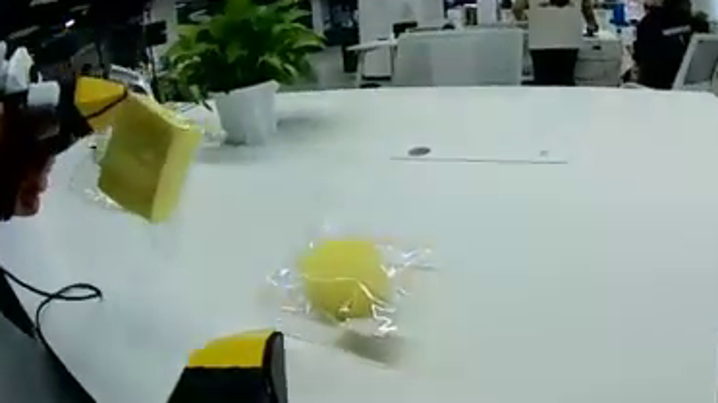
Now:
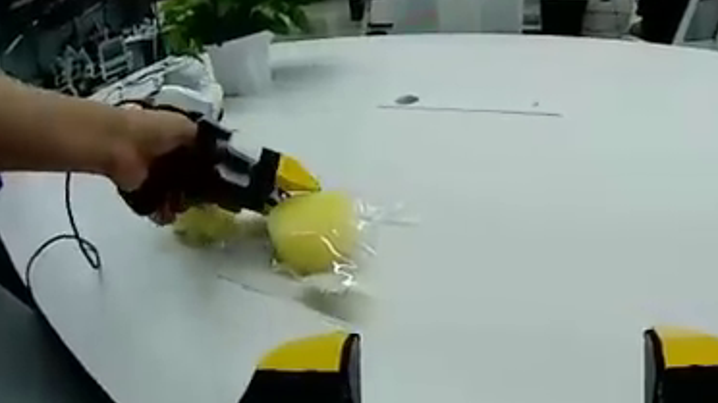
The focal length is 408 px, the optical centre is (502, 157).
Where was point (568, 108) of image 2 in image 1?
[576, 156]
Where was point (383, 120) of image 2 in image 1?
[397, 171]
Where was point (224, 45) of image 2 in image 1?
[232, 93]
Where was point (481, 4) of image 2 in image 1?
[476, 56]
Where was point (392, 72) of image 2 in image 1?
[402, 123]
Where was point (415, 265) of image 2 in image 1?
[451, 307]
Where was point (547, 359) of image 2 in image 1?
[589, 385]
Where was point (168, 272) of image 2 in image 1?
[191, 317]
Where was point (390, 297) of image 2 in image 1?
[430, 338]
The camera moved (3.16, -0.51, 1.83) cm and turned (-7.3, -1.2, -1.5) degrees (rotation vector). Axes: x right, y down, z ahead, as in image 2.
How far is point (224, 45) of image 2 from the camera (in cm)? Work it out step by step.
Same point in image 1: (232, 93)
Lens distortion: too large to triangulate
Depth by eye ≈ 67.6 cm
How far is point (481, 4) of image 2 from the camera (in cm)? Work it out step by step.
Same point in image 1: (476, 56)
Lens distortion: too large to triangulate
Depth by eye ≈ 120.9 cm
